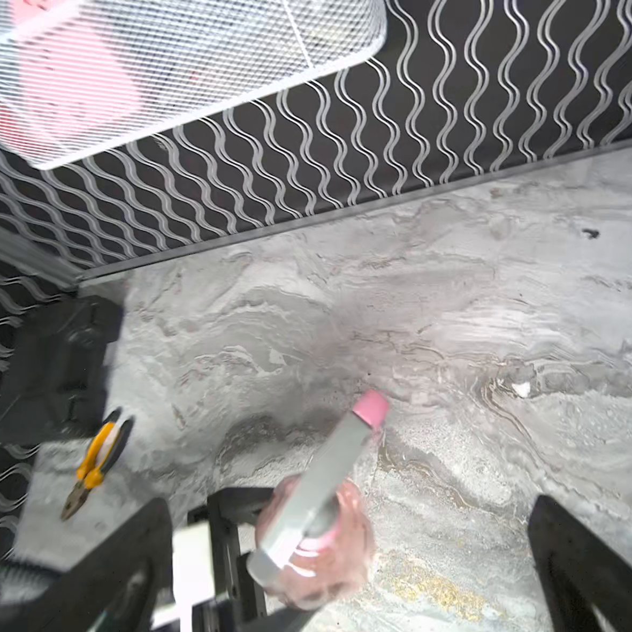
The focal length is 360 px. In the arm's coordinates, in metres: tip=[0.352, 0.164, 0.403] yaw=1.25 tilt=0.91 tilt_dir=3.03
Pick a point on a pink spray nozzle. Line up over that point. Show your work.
Pink spray nozzle: pixel (371, 406)
Going straight down, the gripper lands at: (436, 495)
Offset right in the image ≈ -0.012 m
Offset up in the image ≈ 0.042 m
Image right, in the arm's axes = (cos(yaw), sin(yaw)) = (cos(1.25), sin(1.25)) = (0.315, 0.949)
Image up, in the arm's axes = (-sin(yaw), cos(yaw)) = (-0.949, 0.315)
Move = offset right · image right + offset up · image up = -0.012 · (0.315, 0.949) + 0.042 · (-0.949, 0.315) = (-0.044, 0.002) m
Target = tip + move = (0.352, 0.164) + (-0.044, 0.002) = (0.308, 0.166) m
Length of the move = √((-0.044)² + 0.002²) = 0.044 m
Lined up already (within 0.02 m)? 0.044 ≥ 0.02, so no
